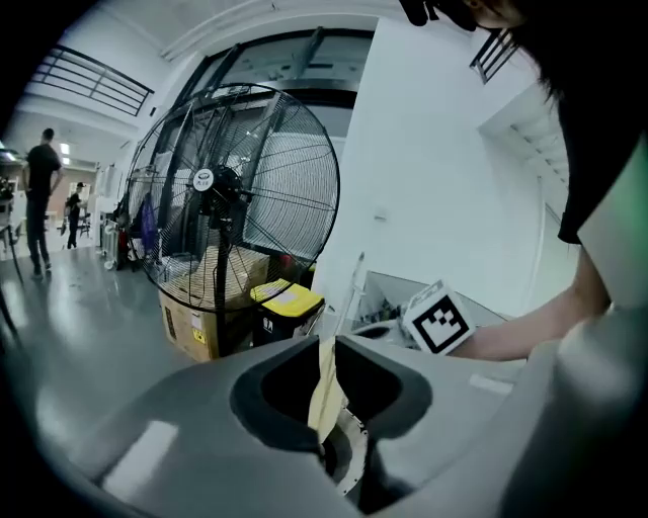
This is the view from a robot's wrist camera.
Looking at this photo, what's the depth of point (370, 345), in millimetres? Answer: 88
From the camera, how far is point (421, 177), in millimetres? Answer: 913
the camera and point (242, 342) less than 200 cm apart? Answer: yes
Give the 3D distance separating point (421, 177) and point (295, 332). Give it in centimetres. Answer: 136
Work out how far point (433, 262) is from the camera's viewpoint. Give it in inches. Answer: 39
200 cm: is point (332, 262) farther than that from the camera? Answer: no
